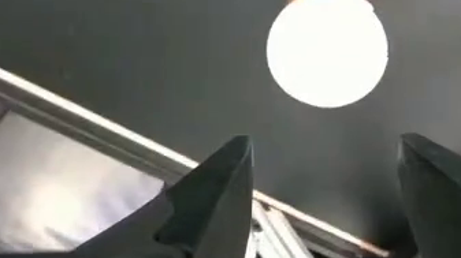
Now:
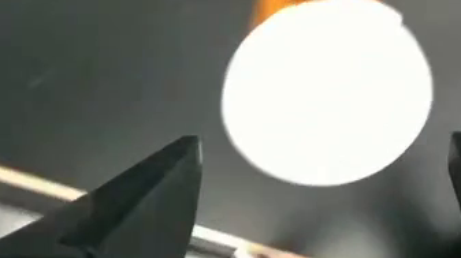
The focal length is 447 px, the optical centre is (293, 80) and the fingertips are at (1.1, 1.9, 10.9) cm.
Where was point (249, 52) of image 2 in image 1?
[283, 25]
